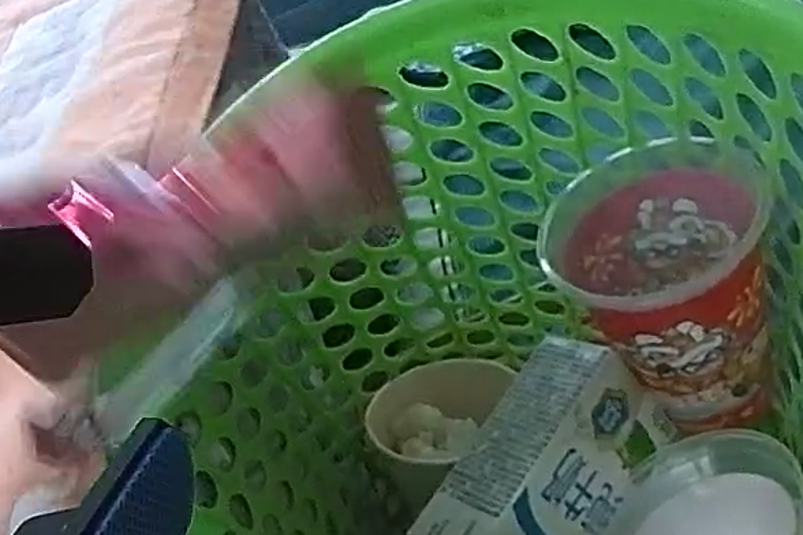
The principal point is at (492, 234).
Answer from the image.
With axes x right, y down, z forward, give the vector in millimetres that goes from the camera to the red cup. 57, 16, 322
